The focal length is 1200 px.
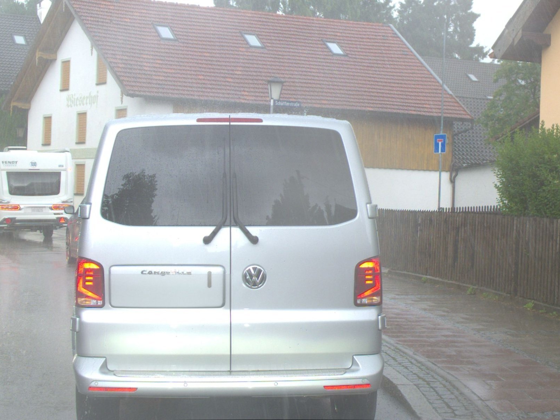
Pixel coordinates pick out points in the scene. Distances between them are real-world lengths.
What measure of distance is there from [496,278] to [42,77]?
39.8 meters

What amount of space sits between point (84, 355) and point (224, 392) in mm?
780

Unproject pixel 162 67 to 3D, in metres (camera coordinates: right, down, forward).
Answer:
(-4.45, -5.38, 45.53)

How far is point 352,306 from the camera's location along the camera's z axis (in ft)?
22.0

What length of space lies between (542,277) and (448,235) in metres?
3.51

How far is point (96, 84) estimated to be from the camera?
4876 centimetres

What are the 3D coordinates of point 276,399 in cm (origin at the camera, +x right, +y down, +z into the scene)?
(-2, 103, 659)

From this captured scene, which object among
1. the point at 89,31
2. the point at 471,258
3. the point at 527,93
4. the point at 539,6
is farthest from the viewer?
the point at 89,31

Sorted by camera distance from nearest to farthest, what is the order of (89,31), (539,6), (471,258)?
(471,258), (539,6), (89,31)

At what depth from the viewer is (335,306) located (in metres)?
6.70

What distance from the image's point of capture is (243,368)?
6.61 m

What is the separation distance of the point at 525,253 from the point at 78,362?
9.44 metres

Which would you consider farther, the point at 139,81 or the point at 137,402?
the point at 139,81

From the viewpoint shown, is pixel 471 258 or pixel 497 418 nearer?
pixel 497 418

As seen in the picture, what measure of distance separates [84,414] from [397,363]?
171 cm

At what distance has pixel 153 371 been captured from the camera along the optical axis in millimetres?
6498

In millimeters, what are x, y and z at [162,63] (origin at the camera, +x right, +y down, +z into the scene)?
(-4469, -5524, 45513)

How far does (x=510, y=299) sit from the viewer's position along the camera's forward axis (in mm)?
15234

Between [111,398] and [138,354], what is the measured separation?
277mm

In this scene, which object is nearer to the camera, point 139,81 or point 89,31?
point 139,81

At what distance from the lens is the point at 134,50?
4578cm

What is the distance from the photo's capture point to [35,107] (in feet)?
179

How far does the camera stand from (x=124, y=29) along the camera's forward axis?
4692 cm
